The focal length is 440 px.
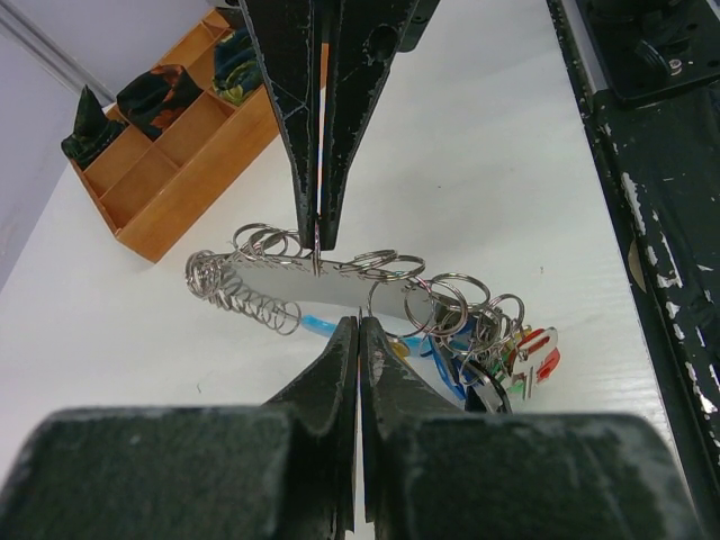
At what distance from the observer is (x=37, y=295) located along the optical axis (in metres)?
0.520

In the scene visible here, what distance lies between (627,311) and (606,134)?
12.9cm

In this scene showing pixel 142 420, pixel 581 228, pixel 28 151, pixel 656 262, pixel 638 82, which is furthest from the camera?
pixel 28 151

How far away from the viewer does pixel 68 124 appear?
722 millimetres

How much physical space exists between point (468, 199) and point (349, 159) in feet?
0.654

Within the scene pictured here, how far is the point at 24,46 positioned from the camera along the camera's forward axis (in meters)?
0.677

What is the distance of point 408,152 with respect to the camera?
36.8 centimetres

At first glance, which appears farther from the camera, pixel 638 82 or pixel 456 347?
pixel 638 82

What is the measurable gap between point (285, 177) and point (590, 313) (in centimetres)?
29.5

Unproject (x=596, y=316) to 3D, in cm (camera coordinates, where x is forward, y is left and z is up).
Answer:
(24.2, -12.7, -2.6)

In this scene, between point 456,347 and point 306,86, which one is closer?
point 306,86

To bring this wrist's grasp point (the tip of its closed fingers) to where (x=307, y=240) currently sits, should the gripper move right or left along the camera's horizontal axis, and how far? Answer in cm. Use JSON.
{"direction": "left", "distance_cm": 1.9}

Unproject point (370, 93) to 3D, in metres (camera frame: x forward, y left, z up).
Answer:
(0.121, -0.001, 0.048)

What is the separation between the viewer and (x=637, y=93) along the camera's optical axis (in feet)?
0.943

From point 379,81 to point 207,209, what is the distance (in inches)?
14.79

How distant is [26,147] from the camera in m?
0.653

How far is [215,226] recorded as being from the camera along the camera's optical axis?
43.5cm

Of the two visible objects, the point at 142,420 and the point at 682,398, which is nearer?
the point at 142,420

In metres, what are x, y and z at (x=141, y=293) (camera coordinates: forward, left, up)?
(0.434, 0.224, -0.024)

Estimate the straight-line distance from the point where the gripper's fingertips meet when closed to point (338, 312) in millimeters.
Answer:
168

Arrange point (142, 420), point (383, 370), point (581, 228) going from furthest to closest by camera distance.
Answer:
point (581, 228) > point (383, 370) > point (142, 420)

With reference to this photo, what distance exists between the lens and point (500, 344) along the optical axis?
0.171m

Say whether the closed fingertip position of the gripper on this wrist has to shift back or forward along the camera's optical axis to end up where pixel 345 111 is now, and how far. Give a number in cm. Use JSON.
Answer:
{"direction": "back", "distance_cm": 2.5}

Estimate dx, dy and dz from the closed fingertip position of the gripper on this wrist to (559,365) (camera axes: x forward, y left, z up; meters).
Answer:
(0.090, -0.108, -0.033)

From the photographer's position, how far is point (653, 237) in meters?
0.247

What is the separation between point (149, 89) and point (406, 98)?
30.6cm

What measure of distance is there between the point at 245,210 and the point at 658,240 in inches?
13.24
